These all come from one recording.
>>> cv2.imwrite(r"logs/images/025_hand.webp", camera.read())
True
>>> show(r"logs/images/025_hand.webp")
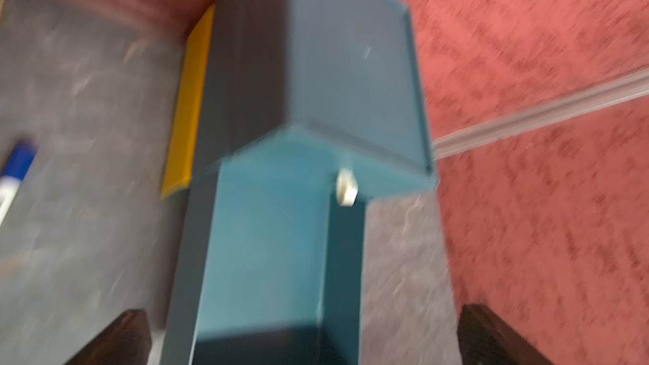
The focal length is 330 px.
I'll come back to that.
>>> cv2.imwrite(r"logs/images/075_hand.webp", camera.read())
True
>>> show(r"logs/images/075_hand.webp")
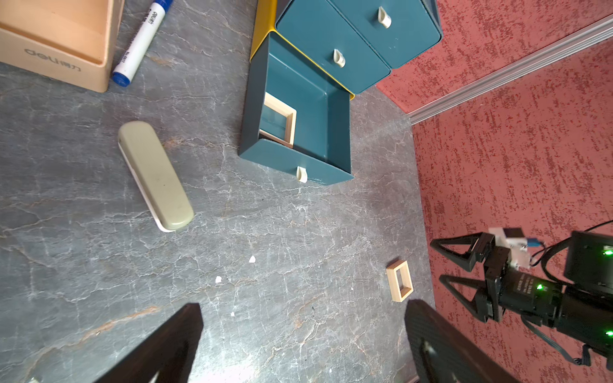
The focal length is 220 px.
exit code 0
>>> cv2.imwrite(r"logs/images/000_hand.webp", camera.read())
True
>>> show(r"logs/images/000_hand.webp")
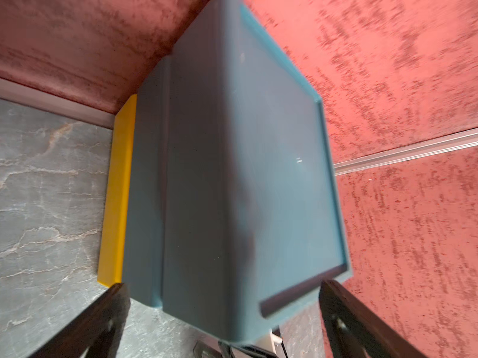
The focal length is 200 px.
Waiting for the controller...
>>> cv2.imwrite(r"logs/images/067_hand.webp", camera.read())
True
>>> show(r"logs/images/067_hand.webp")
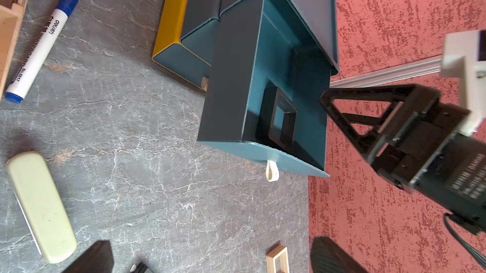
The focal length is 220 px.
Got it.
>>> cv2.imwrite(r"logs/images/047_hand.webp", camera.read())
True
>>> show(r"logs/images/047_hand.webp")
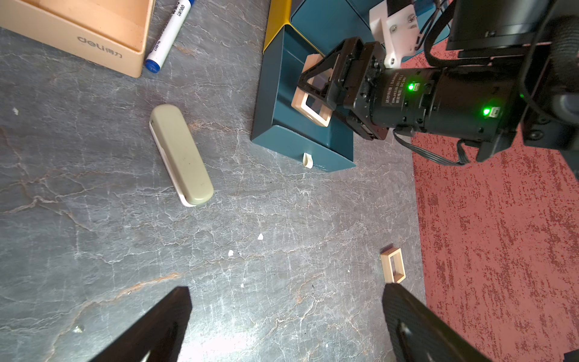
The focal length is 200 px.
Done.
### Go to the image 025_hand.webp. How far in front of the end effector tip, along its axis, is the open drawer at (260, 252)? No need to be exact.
8 inches

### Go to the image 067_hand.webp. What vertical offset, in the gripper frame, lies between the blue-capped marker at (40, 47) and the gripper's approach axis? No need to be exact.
up: 2 inches

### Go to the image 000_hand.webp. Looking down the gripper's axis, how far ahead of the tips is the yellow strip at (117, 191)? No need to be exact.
5 inches

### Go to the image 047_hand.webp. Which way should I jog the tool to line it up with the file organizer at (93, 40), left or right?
left

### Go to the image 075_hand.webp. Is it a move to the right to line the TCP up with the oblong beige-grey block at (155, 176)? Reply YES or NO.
NO

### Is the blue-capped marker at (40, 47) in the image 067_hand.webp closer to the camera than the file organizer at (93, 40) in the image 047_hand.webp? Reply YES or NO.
NO

